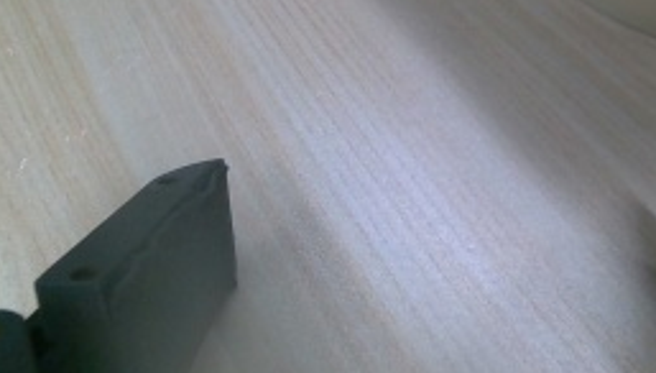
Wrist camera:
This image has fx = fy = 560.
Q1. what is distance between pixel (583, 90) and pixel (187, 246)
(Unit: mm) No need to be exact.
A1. about 87 millimeters

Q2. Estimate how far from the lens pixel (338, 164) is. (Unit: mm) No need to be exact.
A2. about 114 millimeters

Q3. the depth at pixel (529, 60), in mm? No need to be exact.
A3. about 119 millimeters

